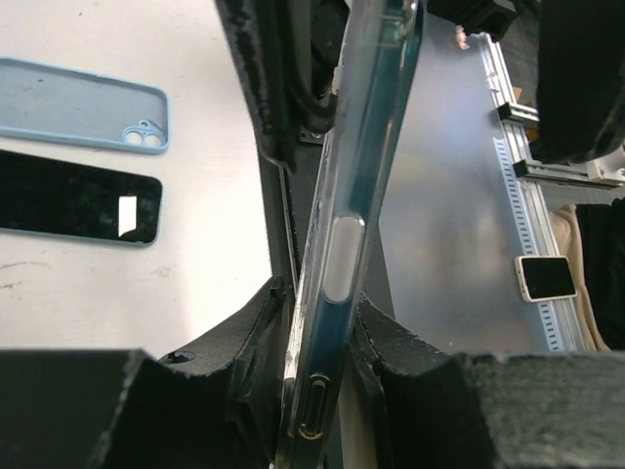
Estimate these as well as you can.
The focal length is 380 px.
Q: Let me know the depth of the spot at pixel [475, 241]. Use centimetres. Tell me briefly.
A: Close to 61.1 cm.
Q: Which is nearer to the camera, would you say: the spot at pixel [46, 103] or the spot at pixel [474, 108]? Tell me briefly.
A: The spot at pixel [46, 103], it seems.
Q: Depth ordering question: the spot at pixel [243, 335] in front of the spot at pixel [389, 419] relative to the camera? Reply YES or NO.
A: NO
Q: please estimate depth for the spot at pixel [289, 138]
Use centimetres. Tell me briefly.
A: 7.2 cm, roughly.
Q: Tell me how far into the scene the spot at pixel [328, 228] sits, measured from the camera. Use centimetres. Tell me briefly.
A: Roughly 8.2 cm from the viewpoint.
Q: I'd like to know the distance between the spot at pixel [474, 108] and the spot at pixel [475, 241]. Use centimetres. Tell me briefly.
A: Roughly 27.2 cm in a straight line.
